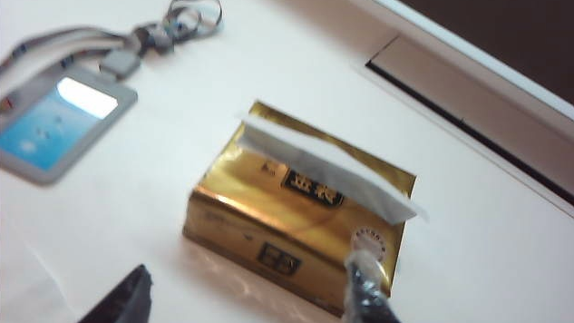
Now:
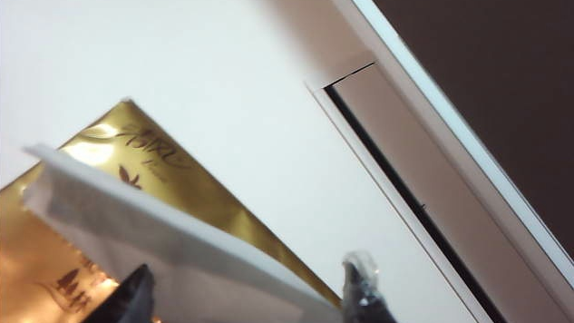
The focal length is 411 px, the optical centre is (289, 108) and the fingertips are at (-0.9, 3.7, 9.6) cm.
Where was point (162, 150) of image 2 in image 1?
[280, 116]
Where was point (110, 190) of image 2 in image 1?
[269, 132]
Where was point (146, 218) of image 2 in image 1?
[286, 145]
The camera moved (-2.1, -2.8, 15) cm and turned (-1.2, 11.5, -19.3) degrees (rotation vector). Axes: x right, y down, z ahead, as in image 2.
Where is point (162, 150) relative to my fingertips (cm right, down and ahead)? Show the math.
Same point in image 1: (280, 116)
Lens distortion: small
Without the rotation = (280, 116) rotated by (1.2, -11.5, 19.3) degrees = (197, 90)
Disparity in y = 90 - 150 = -60 px
Pixels from centre = 90 - 108 = -18 px
Depth = (focal length * move down - pixels from centre * move ahead) / disparity = (411 * (-2.8) - (-18) * 15) / (-60) = (-1150.8 - (-270)) / (-60) = -880.8 / (-60) = 14.7 cm
Right of the camera = (x - centre x) * depth / focal length = (162 - 289) * 14.7 / 411 = -4.5 cm
Down from the camera = (y - centre y) * depth / focal length = (150 - 108) * 14.7 / 411 = 1.5 cm
Offset = (right, down, depth) - fingertips = (-4.5, 1.5, 14.7) - (-0.9, 3.7, 9.6) = (-3.6, -2.2, 5.1) cm
Between the fingers? no
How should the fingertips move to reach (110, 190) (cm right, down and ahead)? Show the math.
Same point in image 1: (269, 132)
Lens distortion: small
Without the rotation = (269, 132) rotated by (1.2, -11.5, 19.3) degrees = (180, 102)
Disparity in y = 102 - 190 = -88 px
Pixels from centre = 102 - 108 = -6 px
Depth = (focal length * move down - pixels from centre * move ahead) / disparity = (411 * (-2.8) - (-6) * 15) / (-88) = (-1150.8 - (-90)) / (-88) = -1060.8 / (-88) = 12.1 cm
Right of the camera = (x - centre x) * depth / focal length = (110 - 289) * 12.1 / 411 = -5.3 cm
Down from the camera = (y - centre y) * depth / focal length = (190 - 108) * 12.1 / 411 = 2.4 cm
Offset = (right, down, depth) - fingertips = (-5.3, 2.4, 12.1) - (-0.9, 3.7, 9.6) = (-4.4, -1.3, 2.5) cm
Between the fingers? no
